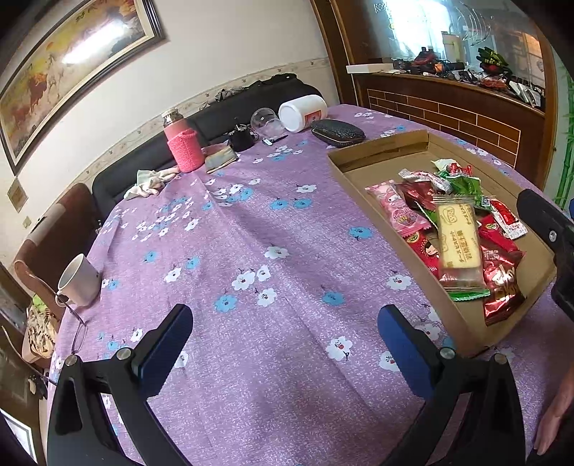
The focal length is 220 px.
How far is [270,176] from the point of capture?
36.6 cm

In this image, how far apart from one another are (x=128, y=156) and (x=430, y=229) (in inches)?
69.42

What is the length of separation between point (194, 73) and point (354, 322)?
1.80 meters

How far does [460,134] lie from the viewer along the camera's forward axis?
2.101 feet

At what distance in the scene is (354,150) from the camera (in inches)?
11.76

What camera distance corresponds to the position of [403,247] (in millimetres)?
165

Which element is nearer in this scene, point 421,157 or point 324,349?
point 324,349

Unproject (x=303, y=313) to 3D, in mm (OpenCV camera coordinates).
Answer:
(15, 60, 179)

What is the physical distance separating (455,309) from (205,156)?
650 mm

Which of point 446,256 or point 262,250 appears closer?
point 446,256

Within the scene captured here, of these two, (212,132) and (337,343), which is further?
(212,132)

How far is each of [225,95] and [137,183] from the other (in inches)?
44.96

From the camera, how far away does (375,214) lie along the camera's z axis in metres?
0.20

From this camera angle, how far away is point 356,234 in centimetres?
22.6

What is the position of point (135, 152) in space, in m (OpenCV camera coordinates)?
(-1.074, -0.635, 1.222)

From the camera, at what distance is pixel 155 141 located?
1.23 meters

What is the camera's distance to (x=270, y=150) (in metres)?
0.48
